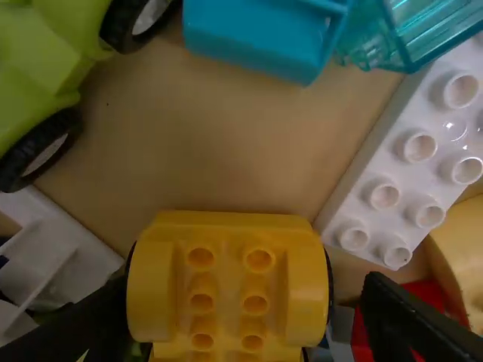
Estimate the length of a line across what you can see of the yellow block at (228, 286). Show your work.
Real size ≈ 5.1 cm
Edge pixels: (127, 286), (328, 286)
Size in pixels = 328 − 127 = 201 px
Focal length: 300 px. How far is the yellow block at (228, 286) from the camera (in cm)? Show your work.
Depth = focal length × real size / size in pixels = 300 × 5.1 / 201 = 7.6 cm
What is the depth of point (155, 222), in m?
0.087
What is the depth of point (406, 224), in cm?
9.7
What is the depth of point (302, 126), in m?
0.090
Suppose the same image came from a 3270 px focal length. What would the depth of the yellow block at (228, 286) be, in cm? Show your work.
Depth = focal length × real size / size in pixels = 3270 × 5.1 / 201 = 83.0 cm
